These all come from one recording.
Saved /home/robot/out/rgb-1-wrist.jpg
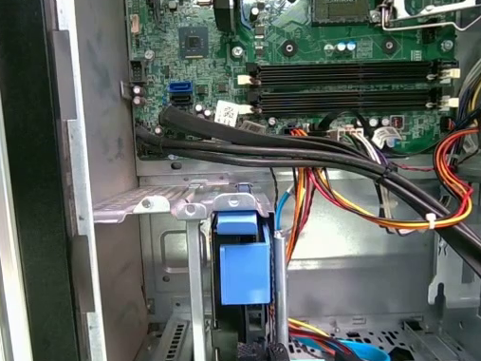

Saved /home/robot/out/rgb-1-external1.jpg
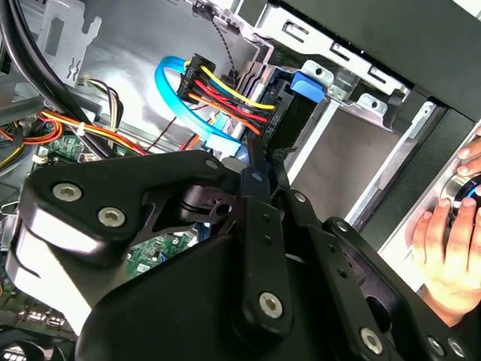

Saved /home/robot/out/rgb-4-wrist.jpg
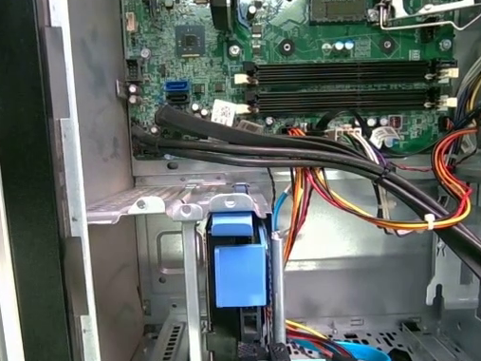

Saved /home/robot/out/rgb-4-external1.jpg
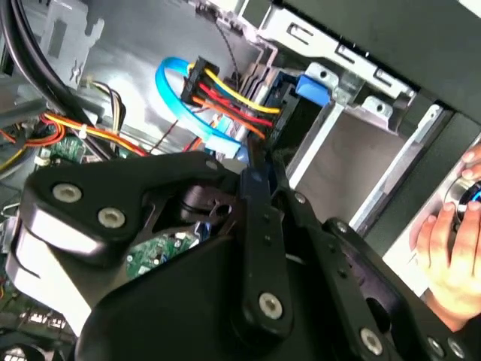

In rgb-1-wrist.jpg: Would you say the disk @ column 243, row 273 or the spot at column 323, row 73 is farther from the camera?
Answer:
The spot at column 323, row 73
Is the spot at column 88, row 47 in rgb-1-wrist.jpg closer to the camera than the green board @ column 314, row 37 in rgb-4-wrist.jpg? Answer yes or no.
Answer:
Yes
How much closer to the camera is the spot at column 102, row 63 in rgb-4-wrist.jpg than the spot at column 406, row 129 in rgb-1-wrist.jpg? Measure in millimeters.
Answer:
52 mm
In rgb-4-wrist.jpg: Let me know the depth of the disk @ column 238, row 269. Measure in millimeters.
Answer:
154 mm
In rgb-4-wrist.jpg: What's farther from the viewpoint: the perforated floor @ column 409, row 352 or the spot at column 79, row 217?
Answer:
The perforated floor @ column 409, row 352
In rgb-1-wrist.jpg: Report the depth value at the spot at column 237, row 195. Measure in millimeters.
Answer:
153 mm
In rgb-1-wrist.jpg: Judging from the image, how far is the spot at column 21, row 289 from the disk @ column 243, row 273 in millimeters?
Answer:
87 mm
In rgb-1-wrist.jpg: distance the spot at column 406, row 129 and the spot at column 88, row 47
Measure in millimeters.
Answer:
230 mm
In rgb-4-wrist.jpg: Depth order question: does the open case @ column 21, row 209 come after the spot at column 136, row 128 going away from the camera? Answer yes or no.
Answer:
No
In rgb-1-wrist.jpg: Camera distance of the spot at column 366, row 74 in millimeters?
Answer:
285 mm
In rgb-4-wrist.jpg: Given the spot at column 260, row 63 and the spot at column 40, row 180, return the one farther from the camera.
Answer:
The spot at column 260, row 63
